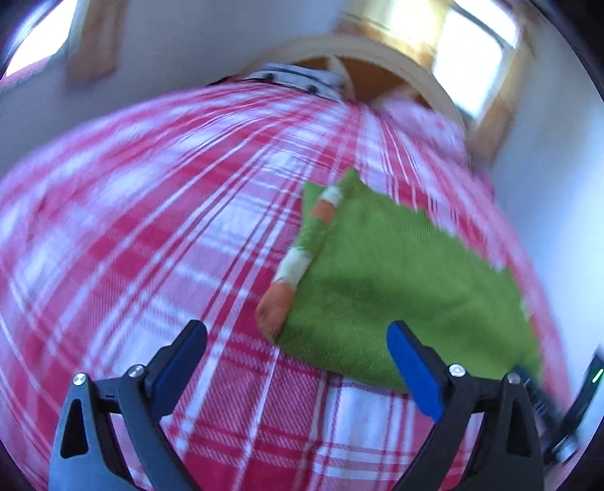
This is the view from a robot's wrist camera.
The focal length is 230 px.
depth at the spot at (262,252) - 8in
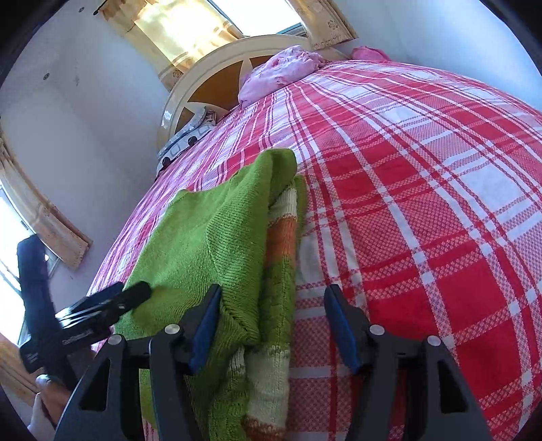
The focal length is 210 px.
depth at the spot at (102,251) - 53in
